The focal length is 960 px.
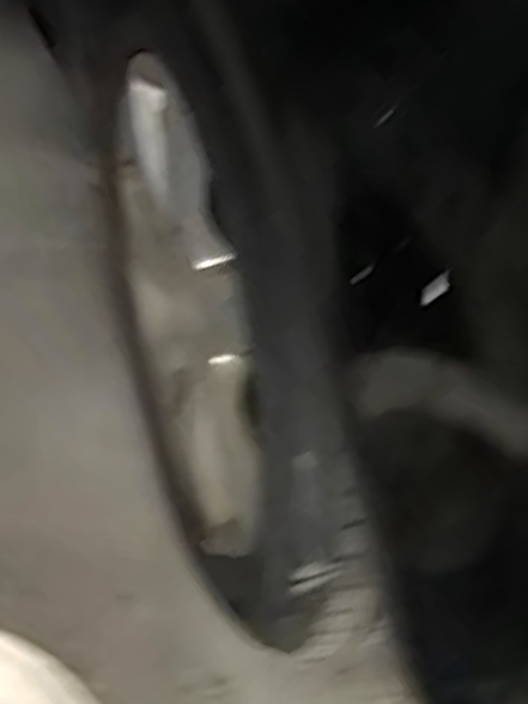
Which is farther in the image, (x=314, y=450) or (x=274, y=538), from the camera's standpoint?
(x=274, y=538)

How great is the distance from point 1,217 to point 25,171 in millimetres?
114

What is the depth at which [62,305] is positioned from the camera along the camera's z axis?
1335 millimetres

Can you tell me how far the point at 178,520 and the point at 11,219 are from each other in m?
0.664

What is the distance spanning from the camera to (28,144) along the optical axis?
1.595 metres

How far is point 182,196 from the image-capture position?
75.4 centimetres

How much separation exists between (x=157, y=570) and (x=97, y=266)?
54.4 cm

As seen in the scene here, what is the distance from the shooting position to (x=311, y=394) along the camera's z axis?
0.565 metres

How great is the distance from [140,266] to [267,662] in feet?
1.326

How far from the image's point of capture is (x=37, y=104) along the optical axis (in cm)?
176.2

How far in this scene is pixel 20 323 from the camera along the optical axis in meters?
1.303

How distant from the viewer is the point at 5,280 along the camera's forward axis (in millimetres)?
1363

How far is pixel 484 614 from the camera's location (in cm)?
46.0

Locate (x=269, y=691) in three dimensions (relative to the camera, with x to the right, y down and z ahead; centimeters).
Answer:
(0.6, 31.9, 89.6)

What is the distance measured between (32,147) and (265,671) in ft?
3.301

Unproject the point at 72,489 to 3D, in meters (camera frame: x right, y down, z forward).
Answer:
(-0.218, 0.156, 1.089)

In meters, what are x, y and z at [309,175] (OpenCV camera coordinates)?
(0.022, -0.085, 0.460)

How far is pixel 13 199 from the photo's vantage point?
1479 mm

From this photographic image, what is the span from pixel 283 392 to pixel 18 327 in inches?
30.51
